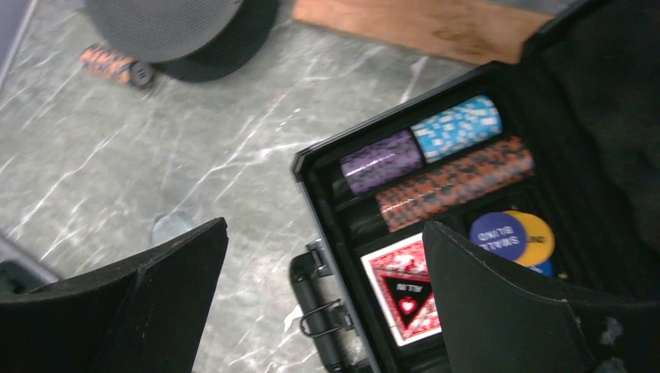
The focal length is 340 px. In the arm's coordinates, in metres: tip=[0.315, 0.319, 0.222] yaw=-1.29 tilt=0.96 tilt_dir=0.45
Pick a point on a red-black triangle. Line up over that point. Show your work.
Red-black triangle: pixel (408, 291)
Going straight down, the gripper lands at: (375, 216)
Gap right in the image ≈ 0.033 m
Gap up in the image ≈ -0.068 m
Image right, in the arm's axes = (cos(yaw), sin(yaw)) = (cos(-1.29), sin(-1.29)) = (0.277, -0.961)
Image up, in the arm's axes = (-sin(yaw), cos(yaw)) = (0.961, 0.277)
Move = gap right · image right + gap up · image up = 0.033 · (0.277, -0.961) + (-0.068) · (0.961, 0.277) = (-0.056, -0.051) m
Target = tip + move = (0.315, 0.319) + (-0.056, -0.051) = (0.259, 0.268) m
Distance to move = √((-0.056)² + (-0.051)²) = 0.076 m
Lined up before the move (within 0.02 m)? 0.076 ≥ 0.02, so no
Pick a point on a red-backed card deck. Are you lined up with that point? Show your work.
Red-backed card deck: pixel (394, 264)
Going straight down, the gripper lands at: (375, 216)
Gap right in the image ≈ 0.020 m
Gap up in the image ≈ -0.044 m
Image right, in the arm's axes = (cos(yaw), sin(yaw)) = (cos(-1.29), sin(-1.29)) = (0.277, -0.961)
Image up, in the arm's axes = (-sin(yaw), cos(yaw)) = (0.961, 0.277)
Move = gap right · image right + gap up · image up = 0.020 · (0.277, -0.961) + (-0.044) · (0.961, 0.277) = (-0.037, -0.031) m
Target = tip + move = (0.315, 0.319) + (-0.037, -0.031) = (0.278, 0.288) m
Distance to move = √((-0.037)² + (-0.031)²) = 0.048 m
Lined up (within 0.02 m)? 0.048 ≥ 0.02, so no
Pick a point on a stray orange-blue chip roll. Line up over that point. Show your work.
Stray orange-blue chip roll: pixel (106, 62)
Going straight down, the gripper lands at: (375, 216)
Gap right in the image ≈ -0.301 m
Gap up in the image ≈ 0.172 m
Image right, in the arm's axes = (cos(yaw), sin(yaw)) = (cos(-1.29), sin(-1.29)) = (0.277, -0.961)
Image up, in the arm's axes = (-sin(yaw), cos(yaw)) = (0.961, 0.277)
Move = gap right · image right + gap up · image up = -0.301 · (0.277, -0.961) + 0.172 · (0.961, 0.277) = (0.082, 0.337) m
Target = tip + move = (0.315, 0.319) + (0.082, 0.337) = (0.397, 0.656) m
Distance to move = √(0.082² + 0.337²) = 0.347 m
Lined up before the move (within 0.02 m)? 0.347 ≥ 0.02, so no
